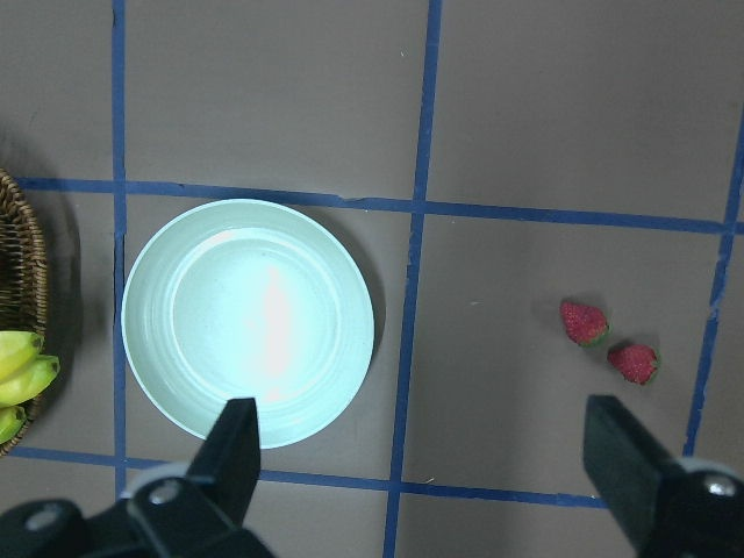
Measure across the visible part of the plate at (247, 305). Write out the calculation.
Actual size ≈ 19.4 cm
Edge pixels: (123, 301), (372, 342)
Size in the image = √((372 - 123)² + (342 - 301)²) = 252 px
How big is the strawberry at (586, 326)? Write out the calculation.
Actual size ≈ 3.3 cm
Edge pixels: (563, 321), (608, 331)
Size in the image = √((608 - 563)² + (331 - 321)²) = 46 px
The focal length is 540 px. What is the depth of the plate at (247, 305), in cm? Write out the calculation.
Distance = focal length · actual size / size in the image = 540 · 19.4 / 252 = 41.6 cm
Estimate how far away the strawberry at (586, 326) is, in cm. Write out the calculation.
Distance = focal length · actual size / size in the image = 540 · 3.3 / 46 = 38.7 cm
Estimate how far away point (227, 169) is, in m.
0.423
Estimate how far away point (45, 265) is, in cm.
40.7
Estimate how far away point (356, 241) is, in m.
0.428
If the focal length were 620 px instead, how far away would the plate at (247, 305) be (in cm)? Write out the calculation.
Distance = focal length · actual size / size in the image = 620 · 19.4 / 252 = 47.7 cm
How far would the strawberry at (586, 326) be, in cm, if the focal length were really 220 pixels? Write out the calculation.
Distance = focal length · actual size / size in the image = 220 · 3.3 / 46 = 15.8 cm
